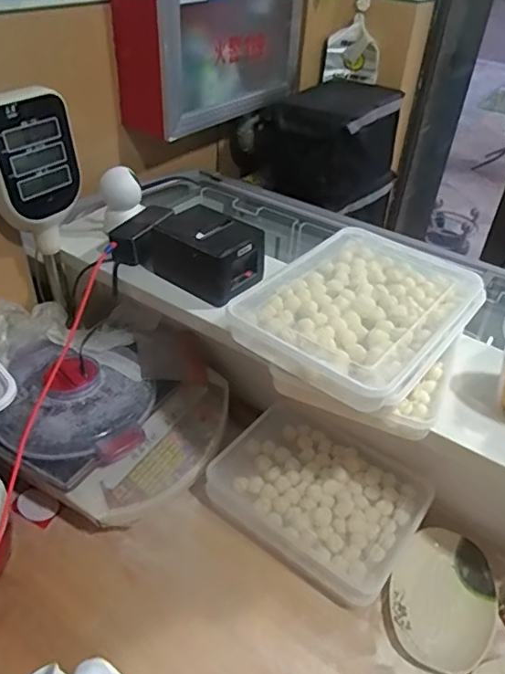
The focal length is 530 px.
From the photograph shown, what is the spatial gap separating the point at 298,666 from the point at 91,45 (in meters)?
1.464

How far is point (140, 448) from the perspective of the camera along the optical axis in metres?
0.821

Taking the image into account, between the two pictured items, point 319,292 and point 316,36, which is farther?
point 316,36

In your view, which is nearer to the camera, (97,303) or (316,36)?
(97,303)

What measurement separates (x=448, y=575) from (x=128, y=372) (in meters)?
0.565

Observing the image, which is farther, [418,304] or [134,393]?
[134,393]

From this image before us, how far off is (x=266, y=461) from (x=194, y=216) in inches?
15.92

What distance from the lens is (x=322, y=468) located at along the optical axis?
0.845 metres

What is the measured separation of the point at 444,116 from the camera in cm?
221.1

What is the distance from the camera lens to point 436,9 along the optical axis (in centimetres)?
182.1

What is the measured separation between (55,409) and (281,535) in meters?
0.374

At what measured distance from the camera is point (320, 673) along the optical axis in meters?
0.670

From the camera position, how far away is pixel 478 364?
736 mm

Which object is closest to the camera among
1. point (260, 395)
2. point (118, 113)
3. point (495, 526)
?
point (495, 526)

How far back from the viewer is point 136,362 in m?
0.876

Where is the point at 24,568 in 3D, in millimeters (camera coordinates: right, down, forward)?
(-322, 327, 757)

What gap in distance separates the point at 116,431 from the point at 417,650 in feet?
1.631

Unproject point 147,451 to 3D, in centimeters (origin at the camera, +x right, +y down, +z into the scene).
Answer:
(-16.1, 17.6, 82.2)

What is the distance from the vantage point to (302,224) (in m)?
1.693

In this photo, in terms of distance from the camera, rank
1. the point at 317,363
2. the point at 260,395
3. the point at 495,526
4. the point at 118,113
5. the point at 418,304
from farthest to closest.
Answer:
the point at 118,113, the point at 260,395, the point at 495,526, the point at 418,304, the point at 317,363

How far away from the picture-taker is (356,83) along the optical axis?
1957 millimetres

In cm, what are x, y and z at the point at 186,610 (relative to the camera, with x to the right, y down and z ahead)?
(-8.9, 37.1, 72.5)

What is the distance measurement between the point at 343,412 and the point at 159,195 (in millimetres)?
1178
